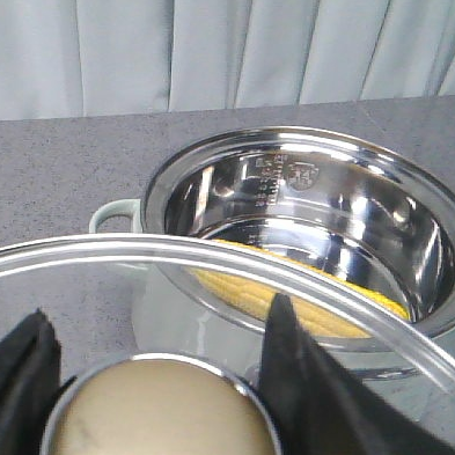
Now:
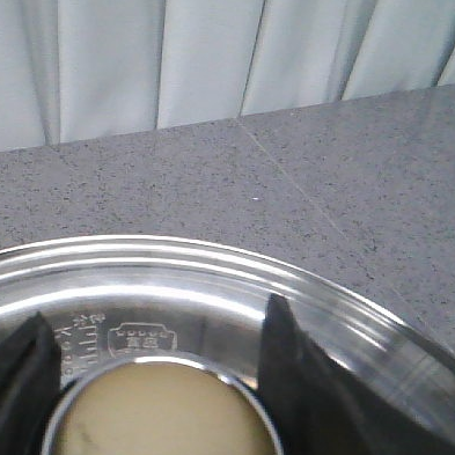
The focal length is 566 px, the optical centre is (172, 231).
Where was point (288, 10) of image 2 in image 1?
[401, 27]
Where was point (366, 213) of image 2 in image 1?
[441, 164]
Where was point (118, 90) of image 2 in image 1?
[277, 76]
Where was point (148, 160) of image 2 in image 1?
[293, 122]
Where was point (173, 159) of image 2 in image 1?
[309, 122]
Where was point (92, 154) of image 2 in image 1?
[255, 116]
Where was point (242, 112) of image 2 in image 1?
[360, 98]
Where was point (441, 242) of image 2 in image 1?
out of view
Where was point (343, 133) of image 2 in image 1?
[435, 116]
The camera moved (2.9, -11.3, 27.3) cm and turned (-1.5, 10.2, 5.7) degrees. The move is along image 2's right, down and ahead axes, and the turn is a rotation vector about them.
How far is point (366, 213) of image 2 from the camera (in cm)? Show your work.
Match in image 1: (441, 164)
Lens distortion: small
Corrected for the turn = (441, 164) rotated by (1.5, -10.2, -5.7) degrees = (319, 134)
Shift in y = 134 - 213 = -79 px
Pixels from centre = 134 - 231 = -97 px
Depth = (focal length * move down - pixels from centre * move ahead) / shift = (566 * (-11.3) - (-97) * 27.3) / (-79) = (-6395.8 - (-2648.1)) / (-79) = -3747.7 / (-79) = 47.4 cm
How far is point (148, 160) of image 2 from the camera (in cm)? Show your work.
Match in image 1: (293, 122)
Lens distortion: small
Corrected for the turn = (293, 122) rotated by (1.5, -10.2, -5.7) degrees = (179, 103)
Shift in y = 103 - 160 = -57 px
Pixels from centre = 103 - 231 = -128 px
Depth = (focal length * move down - pixels from centre * move ahead) / shift = (566 * (-11.3) - (-128) * 27.3) / (-57) = (-6395.8 - (-3494.4)) / (-57) = -2901.4 / (-57) = 50.9 cm
